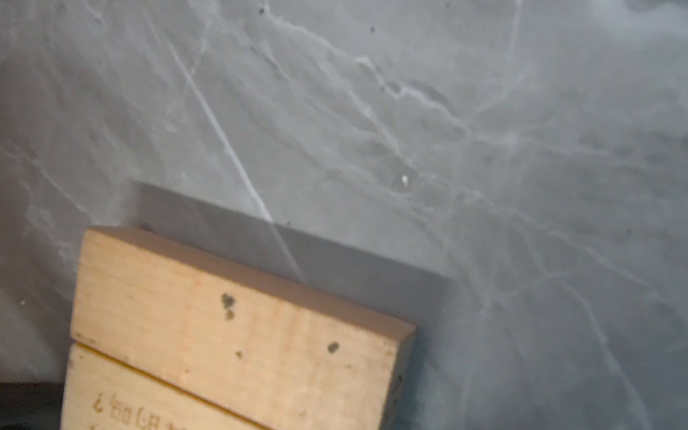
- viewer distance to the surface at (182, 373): 9.5 cm
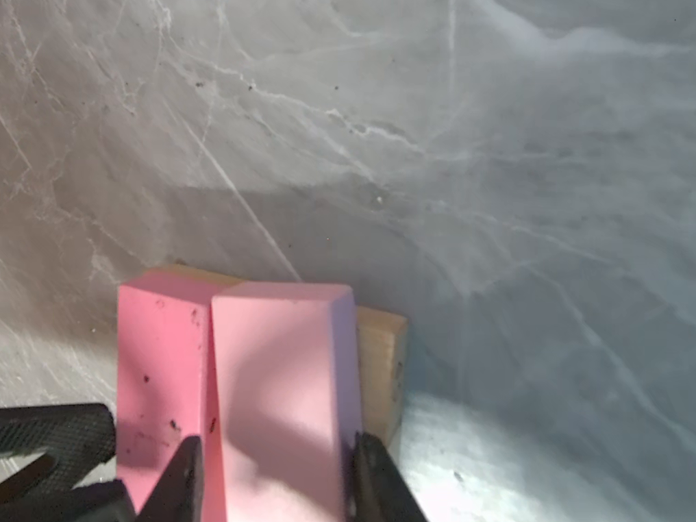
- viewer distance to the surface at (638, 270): 10.2 cm
